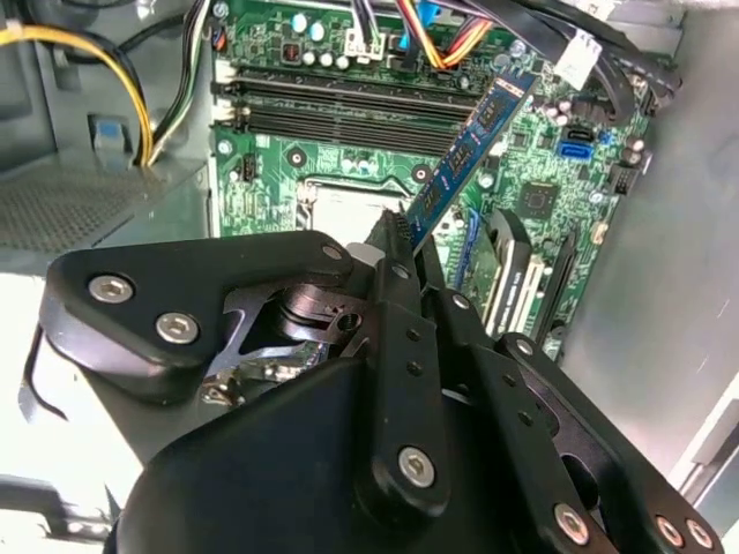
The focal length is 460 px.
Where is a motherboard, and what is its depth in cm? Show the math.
Location: (335, 126)
Endpoints: (215, 78), (609, 222)
Size in pixels = √((609 - 215)² + (222 - 78)²) = 419 px
Actual size ≈ 24.2 cm
Distance = focal length · actual size / size in pixels = 460 · 24.2 / 419 = 26.6 cm
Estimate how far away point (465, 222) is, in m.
0.285
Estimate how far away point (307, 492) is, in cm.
6.2
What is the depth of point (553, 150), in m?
0.260
